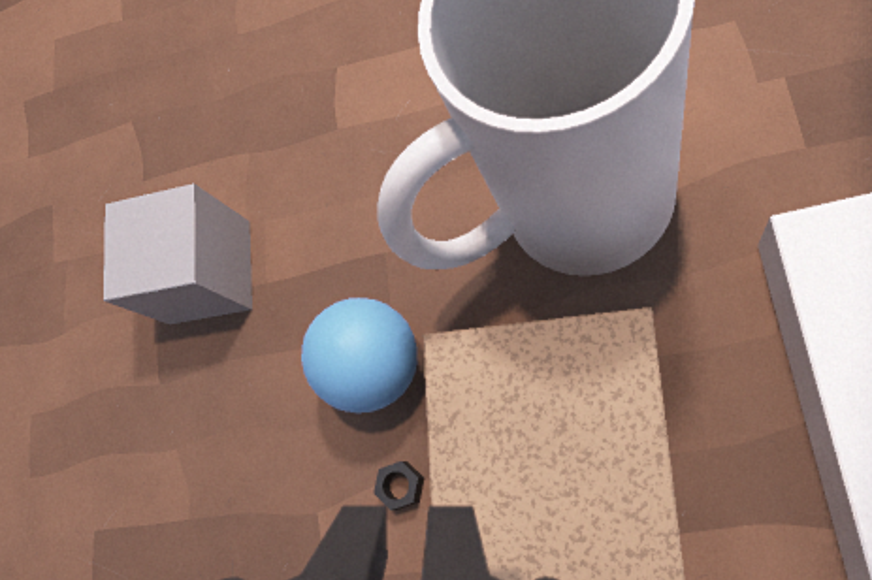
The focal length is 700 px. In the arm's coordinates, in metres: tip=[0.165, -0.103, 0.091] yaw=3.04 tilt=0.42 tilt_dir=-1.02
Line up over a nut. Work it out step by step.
Nut: at (387, 479)
Going straight down, the gripper lands at: (478, 521)
Gap right in the picture ≈ -0.045 m
Gap up in the picture ≈ 0.014 m
Picture right, in the arm's axes = (cos(yaw), sin(yaw)) = (cos(3.04), sin(3.04)) = (-0.995, 0.101)
Picture up, in the arm's axes = (-sin(yaw), cos(yaw)) = (-0.101, -0.995)
Move = gap right × picture right + gap up × picture up = -0.045 × (-0.995, 0.101) + 0.014 × (-0.101, -0.995) = (0.043, -0.018) m
New position = tip + move = (0.165, -0.103) + (0.043, -0.018) = (0.208, -0.121) m
Distance to move = √(0.043² + (-0.018)²) = 0.047 m
Lined up before moving (within 0.02 m)? 0.047 ≥ 0.02, so no
